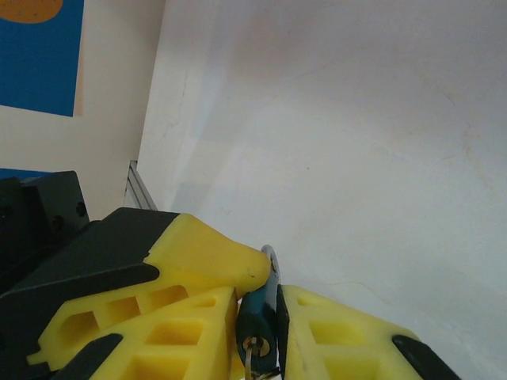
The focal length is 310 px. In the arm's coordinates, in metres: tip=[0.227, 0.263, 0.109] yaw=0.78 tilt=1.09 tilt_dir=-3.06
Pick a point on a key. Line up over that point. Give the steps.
Key: at (258, 313)
Going straight down, the gripper lands at: (427, 277)
Error right in the picture ≈ 0.009 m, after correcting for the viewing angle (in raw pixels, the point is left of the landing spot)
Error up in the picture ≈ -0.001 m
Picture right, in the arm's axes = (cos(yaw), sin(yaw)) = (cos(0.78), sin(0.78)) = (0.711, 0.703)
Picture up, in the arm's axes = (-sin(yaw), cos(yaw)) = (-0.703, 0.711)
Move = error right * picture right + error up * picture up = 0.009 * (0.711, 0.703) + (-0.001) * (-0.703, 0.711) = (0.007, 0.006) m
Goal = tip + move = (0.227, 0.263) + (0.007, 0.006) = (0.234, 0.269) m
Length of the move = sqrt(0.007^2 + 0.006^2) = 0.009 m
Lined up before the move (within 0.02 m)? 0.009 < 0.02, so yes
